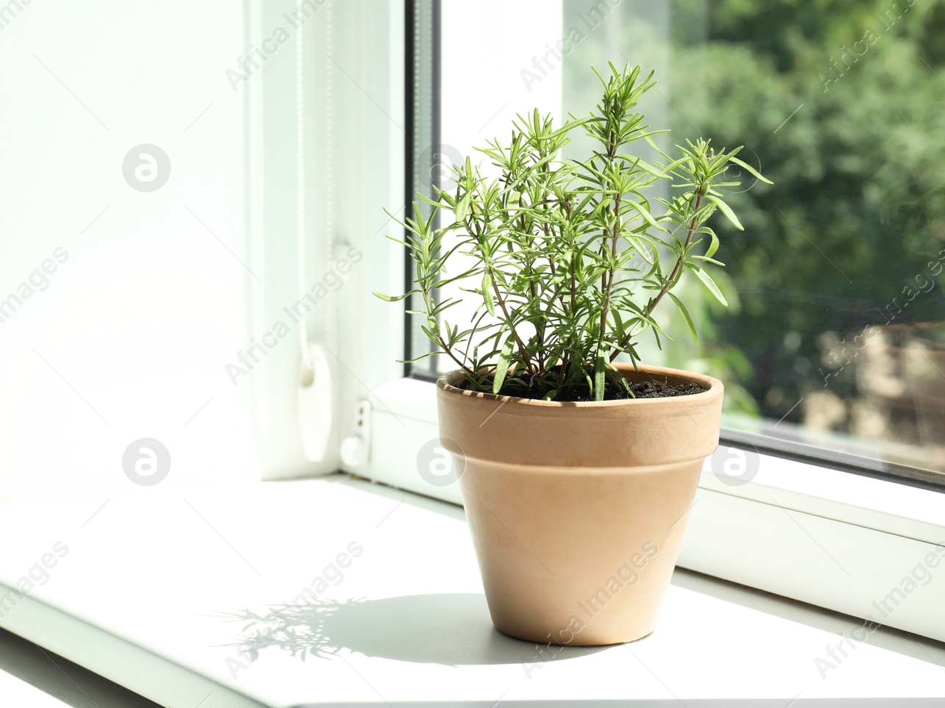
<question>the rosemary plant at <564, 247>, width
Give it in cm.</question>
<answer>about 16.0 cm</answer>
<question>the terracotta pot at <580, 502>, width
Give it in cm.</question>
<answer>about 13.2 cm</answer>
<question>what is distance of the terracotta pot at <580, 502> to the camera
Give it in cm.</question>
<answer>about 53.6 cm</answer>
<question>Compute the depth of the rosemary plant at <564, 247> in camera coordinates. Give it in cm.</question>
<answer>about 54.6 cm</answer>
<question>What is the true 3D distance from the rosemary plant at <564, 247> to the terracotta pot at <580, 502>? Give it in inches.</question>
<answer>about 4.4 in</answer>
